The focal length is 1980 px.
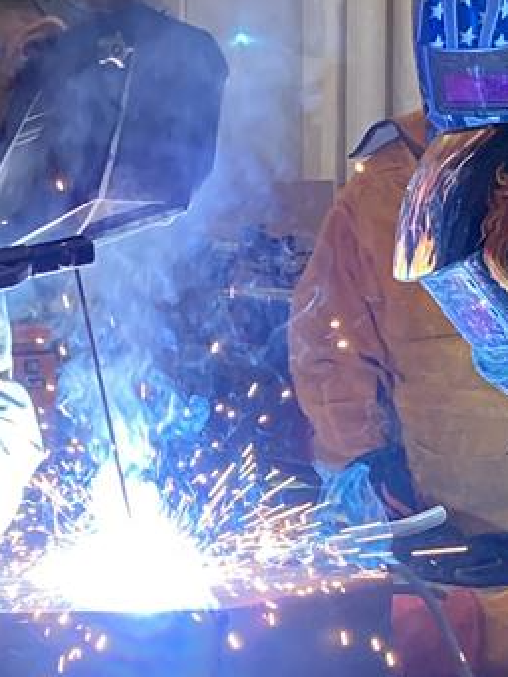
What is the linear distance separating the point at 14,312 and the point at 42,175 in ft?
7.54

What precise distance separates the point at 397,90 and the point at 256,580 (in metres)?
4.01

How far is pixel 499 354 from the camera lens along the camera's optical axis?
7.17 ft

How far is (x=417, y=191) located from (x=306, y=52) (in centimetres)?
368

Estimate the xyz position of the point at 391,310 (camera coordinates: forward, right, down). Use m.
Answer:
(3.67, 0.25, -0.05)

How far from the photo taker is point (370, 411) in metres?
3.66

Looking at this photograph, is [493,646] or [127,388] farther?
[127,388]

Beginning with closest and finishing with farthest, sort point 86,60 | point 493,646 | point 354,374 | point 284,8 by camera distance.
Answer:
1. point 86,60
2. point 493,646
3. point 354,374
4. point 284,8

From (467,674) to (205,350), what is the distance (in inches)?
101

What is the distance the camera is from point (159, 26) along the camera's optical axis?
198cm

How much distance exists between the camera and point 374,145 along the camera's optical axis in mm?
3734

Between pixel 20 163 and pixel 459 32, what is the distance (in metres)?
1.14

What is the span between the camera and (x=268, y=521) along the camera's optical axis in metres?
2.56

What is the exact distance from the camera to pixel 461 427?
3.57 m

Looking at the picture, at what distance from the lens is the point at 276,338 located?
15.0 ft

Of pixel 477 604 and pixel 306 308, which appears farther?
pixel 306 308

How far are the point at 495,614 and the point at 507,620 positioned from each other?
2cm

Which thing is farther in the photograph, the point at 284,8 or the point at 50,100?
the point at 284,8

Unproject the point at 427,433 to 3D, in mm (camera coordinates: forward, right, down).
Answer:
(3604, 313, 172)

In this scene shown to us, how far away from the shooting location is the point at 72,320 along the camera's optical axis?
4443 mm

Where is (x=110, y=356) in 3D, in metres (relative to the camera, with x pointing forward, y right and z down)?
(4.48, -0.33, 0.04)

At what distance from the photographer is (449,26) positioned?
2996 mm

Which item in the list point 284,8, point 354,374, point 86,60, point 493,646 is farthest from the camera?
point 284,8
